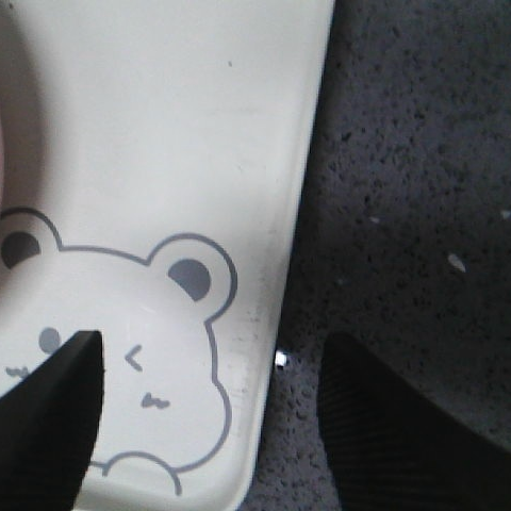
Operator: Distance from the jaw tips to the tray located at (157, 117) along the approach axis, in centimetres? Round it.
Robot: approx. 10 cm
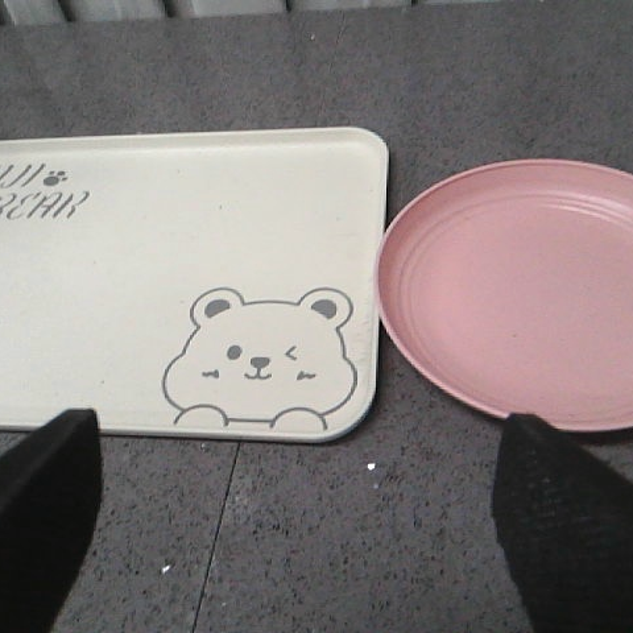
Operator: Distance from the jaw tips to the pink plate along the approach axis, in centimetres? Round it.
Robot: approx. 27 cm
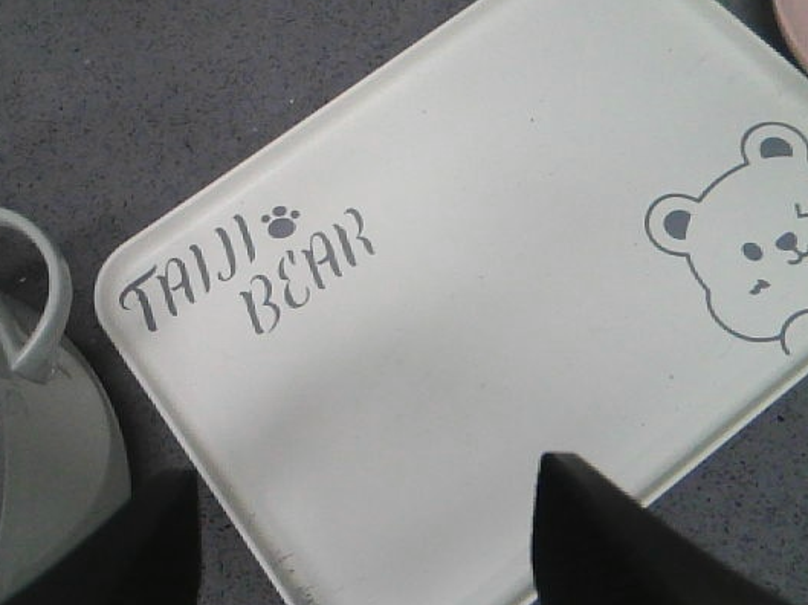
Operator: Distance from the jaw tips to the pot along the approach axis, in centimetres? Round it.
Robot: approx. 12 cm
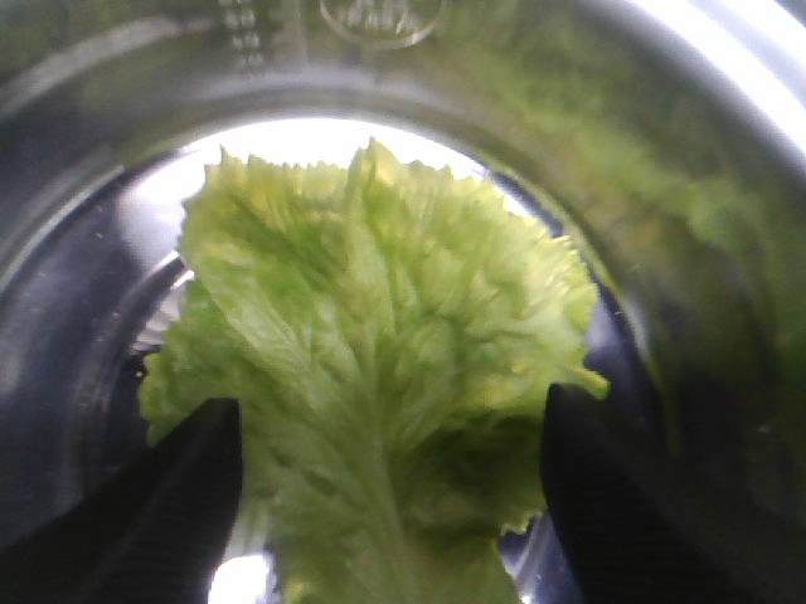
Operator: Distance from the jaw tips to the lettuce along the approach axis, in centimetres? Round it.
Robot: approx. 1 cm
